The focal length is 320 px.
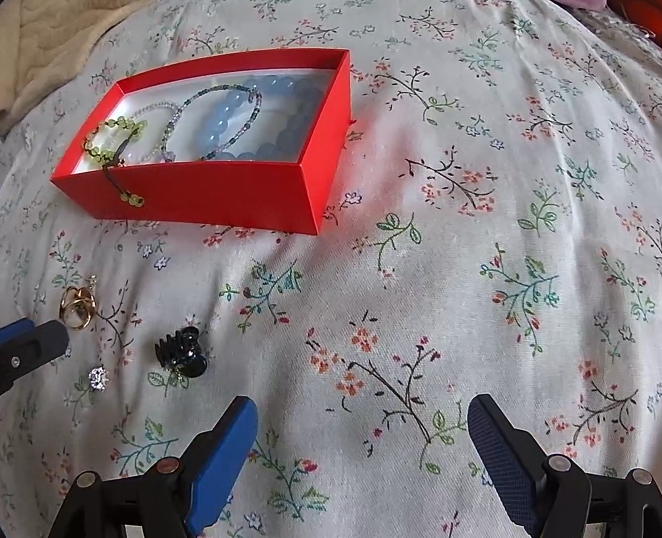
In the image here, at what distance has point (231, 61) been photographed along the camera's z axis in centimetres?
16.4

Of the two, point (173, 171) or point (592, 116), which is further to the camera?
point (592, 116)

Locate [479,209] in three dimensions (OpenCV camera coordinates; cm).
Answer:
(7.9, -3.5, 15.8)

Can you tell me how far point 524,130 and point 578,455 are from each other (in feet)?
0.678

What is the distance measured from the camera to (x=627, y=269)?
0.434 ft

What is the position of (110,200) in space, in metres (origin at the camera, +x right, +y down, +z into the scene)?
(-0.137, -0.047, 0.162)

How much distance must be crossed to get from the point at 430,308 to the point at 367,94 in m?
0.157

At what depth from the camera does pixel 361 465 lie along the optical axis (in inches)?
4.57

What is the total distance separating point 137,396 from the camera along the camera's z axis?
138 mm

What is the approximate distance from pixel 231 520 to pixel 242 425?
2.78 inches

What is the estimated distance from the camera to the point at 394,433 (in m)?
0.121

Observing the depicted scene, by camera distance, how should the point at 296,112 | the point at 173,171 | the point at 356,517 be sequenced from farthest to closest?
the point at 296,112 > the point at 173,171 > the point at 356,517

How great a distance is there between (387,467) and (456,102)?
22.7cm

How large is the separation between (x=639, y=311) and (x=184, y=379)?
10.13 inches

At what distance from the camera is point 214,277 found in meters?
0.160

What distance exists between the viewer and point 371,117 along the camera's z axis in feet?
0.630

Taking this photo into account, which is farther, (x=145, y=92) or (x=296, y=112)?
(x=145, y=92)

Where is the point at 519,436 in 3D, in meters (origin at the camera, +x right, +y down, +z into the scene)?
(0.053, 0.046, 0.069)

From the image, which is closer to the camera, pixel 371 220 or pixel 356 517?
pixel 356 517

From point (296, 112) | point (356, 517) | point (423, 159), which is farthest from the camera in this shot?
point (423, 159)

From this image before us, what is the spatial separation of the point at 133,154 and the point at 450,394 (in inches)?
8.69

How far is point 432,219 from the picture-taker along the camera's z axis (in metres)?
0.156

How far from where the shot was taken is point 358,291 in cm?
14.6
